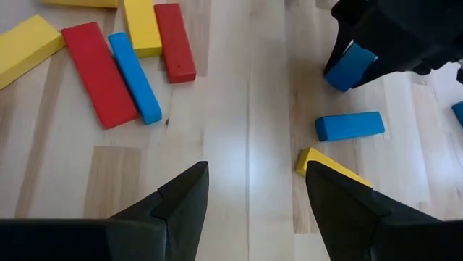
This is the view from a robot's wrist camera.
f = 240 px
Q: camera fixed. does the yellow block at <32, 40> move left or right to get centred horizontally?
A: right
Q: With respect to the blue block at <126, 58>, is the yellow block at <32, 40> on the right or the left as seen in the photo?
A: left
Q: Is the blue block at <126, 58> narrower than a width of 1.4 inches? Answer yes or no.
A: yes
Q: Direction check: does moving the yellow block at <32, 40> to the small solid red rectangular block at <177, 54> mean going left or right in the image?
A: right
